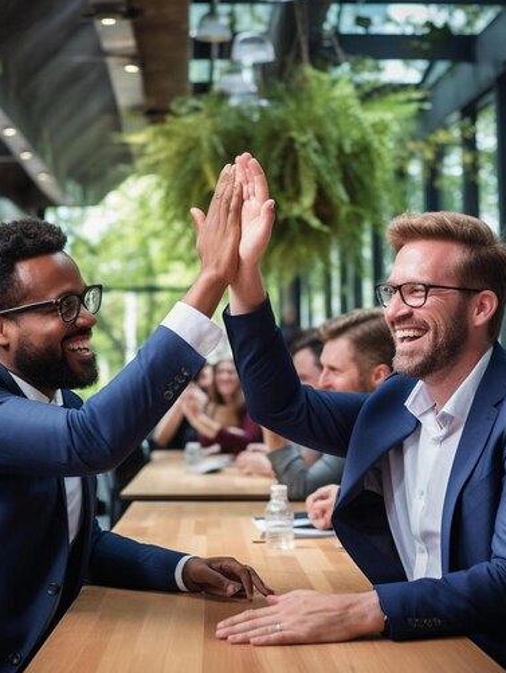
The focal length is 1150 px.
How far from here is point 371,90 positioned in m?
7.47

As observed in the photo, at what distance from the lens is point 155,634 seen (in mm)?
2116

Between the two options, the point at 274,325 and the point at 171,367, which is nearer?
the point at 171,367

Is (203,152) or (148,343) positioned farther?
(203,152)

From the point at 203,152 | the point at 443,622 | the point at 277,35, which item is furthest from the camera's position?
the point at 277,35

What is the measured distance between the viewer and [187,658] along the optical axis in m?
1.93

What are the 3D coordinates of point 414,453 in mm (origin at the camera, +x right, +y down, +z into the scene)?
(352, 255, 2534)

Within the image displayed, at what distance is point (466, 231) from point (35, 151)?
8501 millimetres

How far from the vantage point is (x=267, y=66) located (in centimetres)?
818

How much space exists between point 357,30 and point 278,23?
2.03 feet

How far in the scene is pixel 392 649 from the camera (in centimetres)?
197

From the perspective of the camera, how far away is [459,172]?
8.24 meters

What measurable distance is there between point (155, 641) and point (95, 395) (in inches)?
17.7

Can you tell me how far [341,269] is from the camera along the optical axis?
7.30m

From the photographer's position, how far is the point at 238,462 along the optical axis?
5849 mm

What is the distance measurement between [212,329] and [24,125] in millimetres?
7814

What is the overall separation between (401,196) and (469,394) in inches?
170

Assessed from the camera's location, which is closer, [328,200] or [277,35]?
[328,200]

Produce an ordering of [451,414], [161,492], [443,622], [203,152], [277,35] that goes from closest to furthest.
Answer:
[443,622]
[451,414]
[161,492]
[203,152]
[277,35]

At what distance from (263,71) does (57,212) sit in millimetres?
7214

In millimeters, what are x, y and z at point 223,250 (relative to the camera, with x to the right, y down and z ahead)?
(-57, -166, 2232)

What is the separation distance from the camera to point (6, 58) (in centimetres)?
830

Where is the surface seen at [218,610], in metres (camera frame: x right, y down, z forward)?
(-0.07, 0.55, 2.31)
